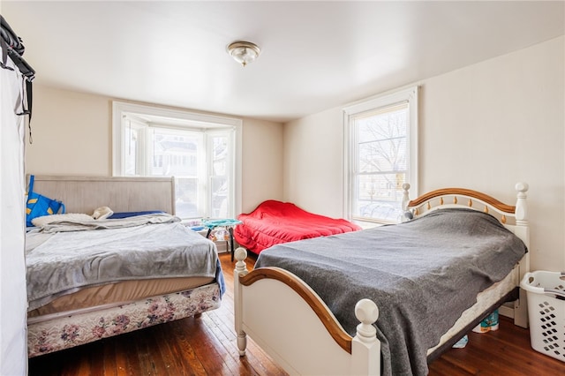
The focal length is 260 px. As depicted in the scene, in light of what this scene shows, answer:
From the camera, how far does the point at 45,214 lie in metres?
2.94

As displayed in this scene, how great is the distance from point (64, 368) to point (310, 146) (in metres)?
3.81

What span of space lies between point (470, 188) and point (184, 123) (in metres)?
4.08

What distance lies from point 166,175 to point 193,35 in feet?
9.15

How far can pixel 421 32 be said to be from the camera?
199 cm

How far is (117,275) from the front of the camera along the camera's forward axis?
172cm

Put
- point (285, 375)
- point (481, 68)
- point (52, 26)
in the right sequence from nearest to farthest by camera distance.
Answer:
point (285, 375) < point (52, 26) < point (481, 68)

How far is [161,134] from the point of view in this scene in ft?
14.2

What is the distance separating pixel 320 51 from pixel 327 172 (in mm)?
2130

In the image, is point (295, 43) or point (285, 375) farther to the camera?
point (295, 43)

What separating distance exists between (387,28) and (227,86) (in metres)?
1.83

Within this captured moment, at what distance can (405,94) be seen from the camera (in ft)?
9.89

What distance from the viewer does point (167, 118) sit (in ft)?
13.1

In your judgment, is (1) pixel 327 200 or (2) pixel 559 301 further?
(1) pixel 327 200

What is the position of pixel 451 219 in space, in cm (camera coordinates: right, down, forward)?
(148, 27, 232)

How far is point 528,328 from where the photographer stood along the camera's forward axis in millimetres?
2111

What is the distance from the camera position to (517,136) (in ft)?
7.43

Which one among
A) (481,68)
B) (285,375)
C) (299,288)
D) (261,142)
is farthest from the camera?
(261,142)

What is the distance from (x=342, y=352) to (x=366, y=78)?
264 centimetres

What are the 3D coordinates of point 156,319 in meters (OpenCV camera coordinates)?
(-0.89, 0.94, 1.88)

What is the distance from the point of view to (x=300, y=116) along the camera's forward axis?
4.50m

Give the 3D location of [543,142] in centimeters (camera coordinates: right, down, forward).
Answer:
(211, -37, 213)

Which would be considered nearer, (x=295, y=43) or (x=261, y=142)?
(x=295, y=43)
